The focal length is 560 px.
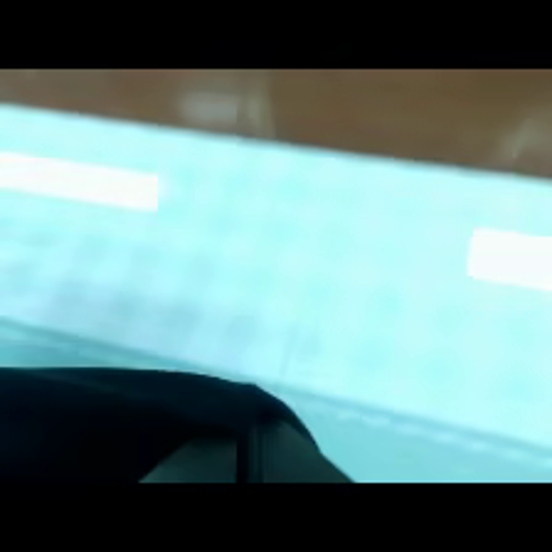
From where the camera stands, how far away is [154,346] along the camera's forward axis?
64.1cm

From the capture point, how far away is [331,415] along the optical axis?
58.7 cm

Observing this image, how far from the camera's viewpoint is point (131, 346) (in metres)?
0.644

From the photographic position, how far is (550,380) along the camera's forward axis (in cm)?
56.7
